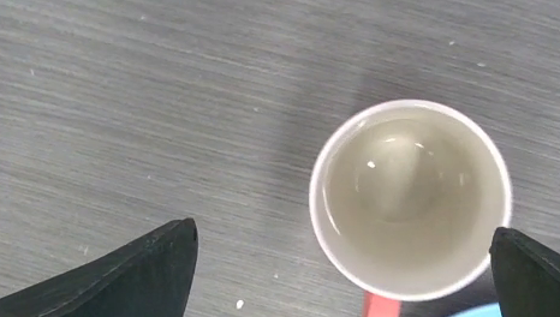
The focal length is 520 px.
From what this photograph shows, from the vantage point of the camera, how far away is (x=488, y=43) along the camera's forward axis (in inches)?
11.56

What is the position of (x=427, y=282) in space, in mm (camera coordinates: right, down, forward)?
(63, 53, 214)

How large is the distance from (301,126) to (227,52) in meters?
0.06

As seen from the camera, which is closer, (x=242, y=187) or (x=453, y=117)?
(x=453, y=117)

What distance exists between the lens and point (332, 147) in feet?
0.69

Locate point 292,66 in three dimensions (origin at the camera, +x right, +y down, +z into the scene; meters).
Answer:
(0.008, -0.055, 0.315)

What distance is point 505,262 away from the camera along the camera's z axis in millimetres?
128

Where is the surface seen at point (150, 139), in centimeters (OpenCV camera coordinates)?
(-7.8, -1.1, 33.2)

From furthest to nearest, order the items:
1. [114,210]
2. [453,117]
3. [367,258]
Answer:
[114,210] → [367,258] → [453,117]

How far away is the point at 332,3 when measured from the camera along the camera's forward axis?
1.015 feet

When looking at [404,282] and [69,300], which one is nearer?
[69,300]

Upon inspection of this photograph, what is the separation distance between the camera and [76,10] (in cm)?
33.7

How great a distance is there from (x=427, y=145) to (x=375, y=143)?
0.101 feet

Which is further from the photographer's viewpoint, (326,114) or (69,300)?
(326,114)

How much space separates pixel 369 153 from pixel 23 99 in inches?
8.53

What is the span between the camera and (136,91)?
332 mm

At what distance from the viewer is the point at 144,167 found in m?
0.33

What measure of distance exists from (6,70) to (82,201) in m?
0.09

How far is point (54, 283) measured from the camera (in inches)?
4.01

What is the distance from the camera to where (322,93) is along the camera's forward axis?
1.024 feet

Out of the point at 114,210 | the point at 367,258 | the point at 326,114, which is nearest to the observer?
the point at 367,258

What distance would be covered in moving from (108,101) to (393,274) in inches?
8.20

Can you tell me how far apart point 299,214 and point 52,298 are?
0.752 ft
